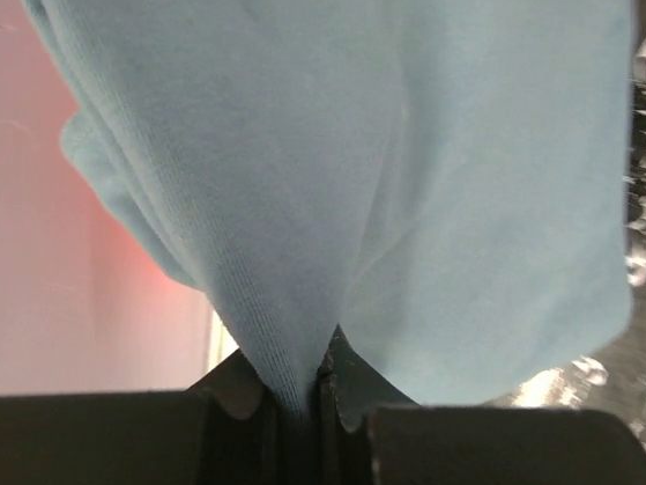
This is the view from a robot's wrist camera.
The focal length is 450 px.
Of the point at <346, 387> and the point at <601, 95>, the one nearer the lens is the point at <346, 387>.
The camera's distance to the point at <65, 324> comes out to nine inches.
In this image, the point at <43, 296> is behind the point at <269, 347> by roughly five inches.
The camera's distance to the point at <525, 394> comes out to twelve inches.
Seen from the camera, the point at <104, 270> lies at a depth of ten inches.
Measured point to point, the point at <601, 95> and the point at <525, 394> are eight inches apart.
